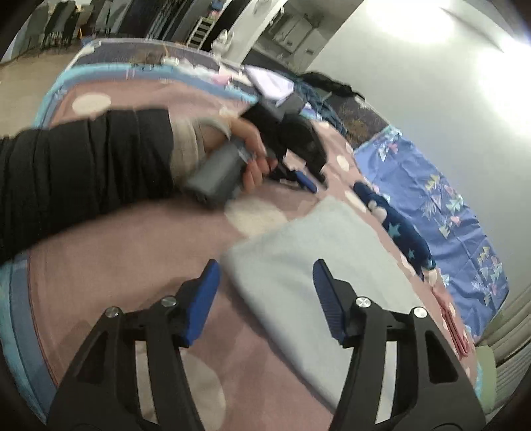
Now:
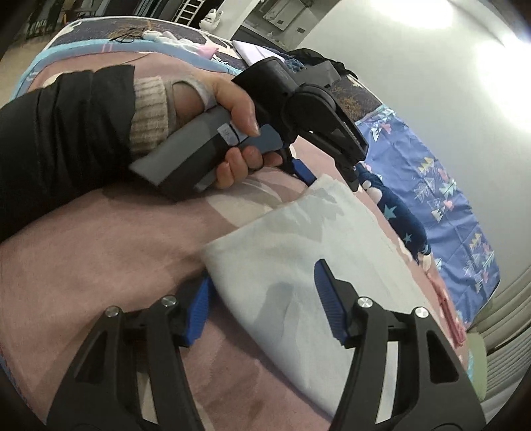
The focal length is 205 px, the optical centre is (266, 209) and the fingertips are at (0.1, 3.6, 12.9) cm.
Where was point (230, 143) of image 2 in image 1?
[247, 162]
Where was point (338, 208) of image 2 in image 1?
[341, 225]
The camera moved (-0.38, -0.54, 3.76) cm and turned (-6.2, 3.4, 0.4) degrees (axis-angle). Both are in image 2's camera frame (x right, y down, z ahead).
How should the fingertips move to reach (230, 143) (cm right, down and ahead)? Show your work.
In image 1: (247, 162)
Lens distortion: small
Without the rotation = (247, 162) rotated by (6.2, -3.4, -0.4) degrees = (233, 138)
Parallax in y = 138 - 143 = -5 px, too small to triangulate
Depth by eye: about 13.7 cm
Right of the camera: about -2.5 cm
Down from the camera: about -4.6 cm
From the fingertips = (right, down, depth) - fingertips = (-2.5, -4.6, 13.7) - (0.1, 3.6, 12.9) = (-2.6, -8.2, 0.8) cm
Is that point where the fingertips would close? no
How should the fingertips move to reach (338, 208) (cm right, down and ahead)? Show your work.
In image 1: (341, 225)
Lens distortion: too large to triangulate
Depth by eye: about 23.4 cm
Right of the camera: about 8.7 cm
Down from the camera: about -0.1 cm
From the fingertips = (right, down, depth) - fingertips = (8.7, -0.1, 23.4) - (0.1, 3.6, 12.9) = (8.6, -3.7, 10.5) cm
Is that point where the fingertips would close? no
